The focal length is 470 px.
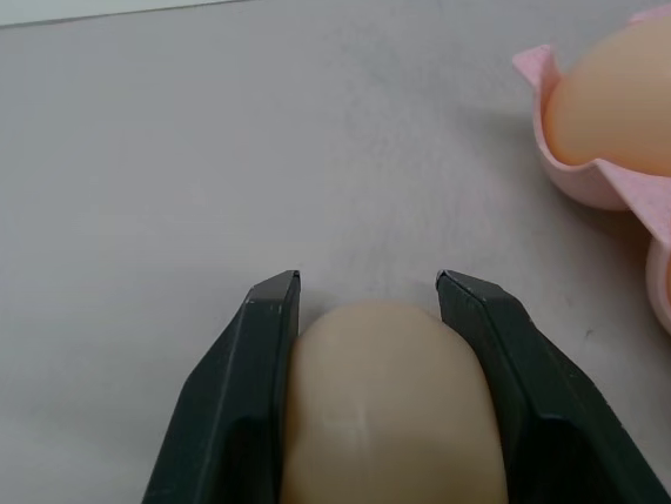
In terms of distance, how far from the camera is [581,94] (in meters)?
0.101

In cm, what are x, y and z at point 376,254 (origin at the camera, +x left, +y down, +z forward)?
(-1.0, 0.1, 11.4)

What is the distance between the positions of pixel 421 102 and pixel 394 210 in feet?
0.143

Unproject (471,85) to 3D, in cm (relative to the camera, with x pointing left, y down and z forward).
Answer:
(-4.3, -5.3, 14.9)

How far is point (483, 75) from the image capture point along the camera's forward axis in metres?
0.152

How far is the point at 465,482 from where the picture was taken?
6.3 cm

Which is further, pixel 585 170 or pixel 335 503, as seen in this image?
pixel 585 170

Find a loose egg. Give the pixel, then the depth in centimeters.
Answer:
(389, 424), 6.5 centimeters

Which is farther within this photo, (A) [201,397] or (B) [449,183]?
(B) [449,183]

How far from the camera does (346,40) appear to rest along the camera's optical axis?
0.158 m

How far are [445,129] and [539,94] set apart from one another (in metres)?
0.033

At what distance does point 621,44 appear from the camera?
98 mm

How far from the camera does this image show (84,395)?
0.089m

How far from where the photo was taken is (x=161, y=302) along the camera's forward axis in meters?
0.101

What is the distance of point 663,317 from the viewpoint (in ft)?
0.289

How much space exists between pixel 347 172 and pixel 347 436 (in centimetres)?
7.9

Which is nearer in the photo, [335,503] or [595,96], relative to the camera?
[335,503]

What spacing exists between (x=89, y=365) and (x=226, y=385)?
0.045 m
